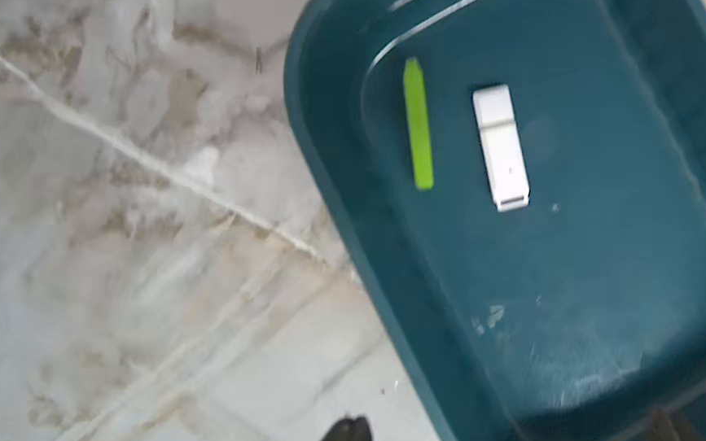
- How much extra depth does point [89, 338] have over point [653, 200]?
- 73 millimeters
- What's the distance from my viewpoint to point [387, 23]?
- 254 millimeters
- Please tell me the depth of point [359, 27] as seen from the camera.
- 240 millimeters
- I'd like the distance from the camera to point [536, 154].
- 257 millimeters
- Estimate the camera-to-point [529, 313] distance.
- 264 millimeters
